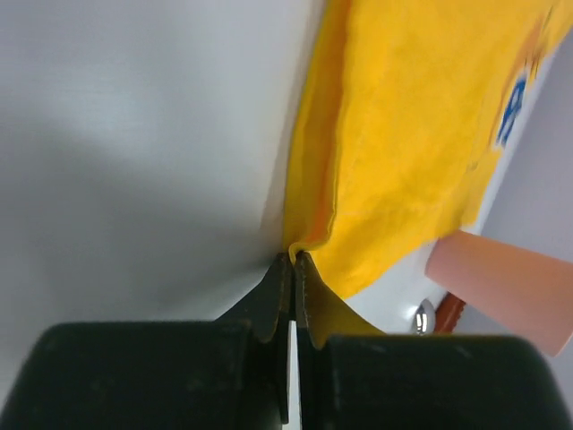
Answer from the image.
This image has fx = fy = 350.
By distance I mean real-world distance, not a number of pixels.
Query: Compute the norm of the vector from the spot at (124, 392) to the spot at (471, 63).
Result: approx. 259 mm
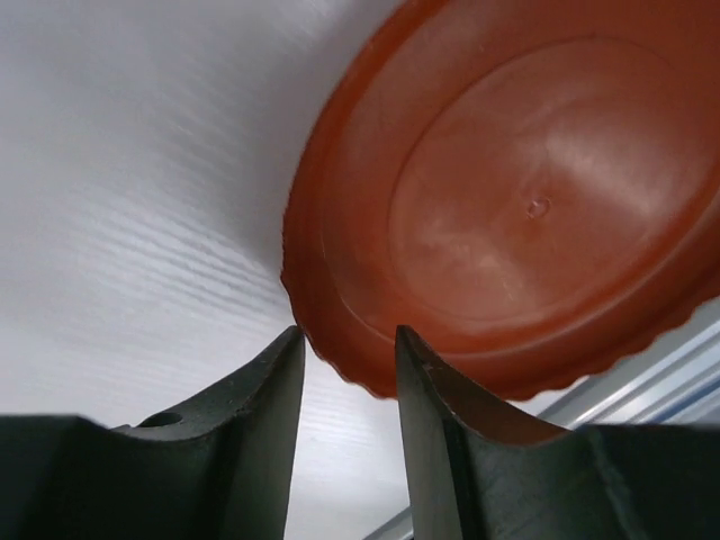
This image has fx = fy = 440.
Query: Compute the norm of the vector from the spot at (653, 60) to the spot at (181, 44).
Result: approx. 125 mm
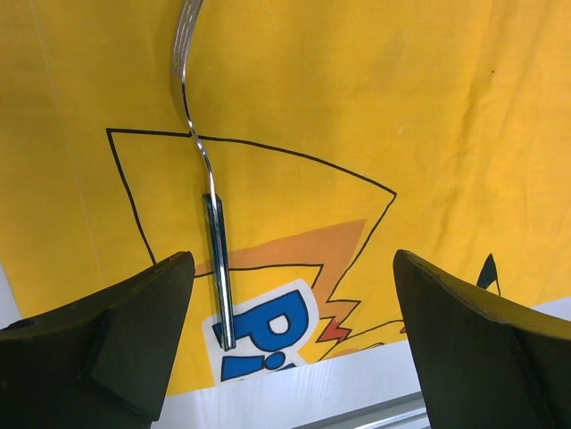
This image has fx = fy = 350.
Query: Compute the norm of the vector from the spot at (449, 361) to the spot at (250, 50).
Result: approx. 151 mm
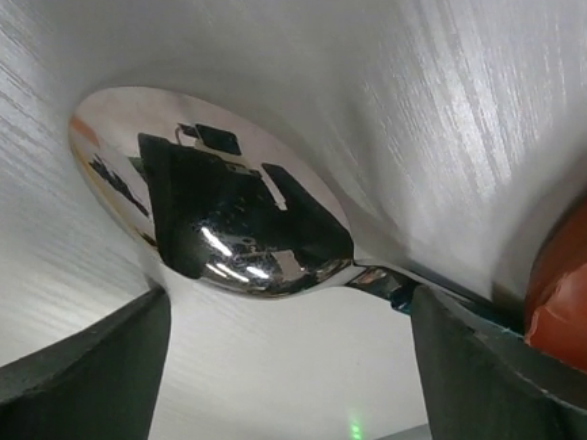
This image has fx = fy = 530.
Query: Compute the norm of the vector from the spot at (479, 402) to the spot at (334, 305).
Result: approx. 74 mm
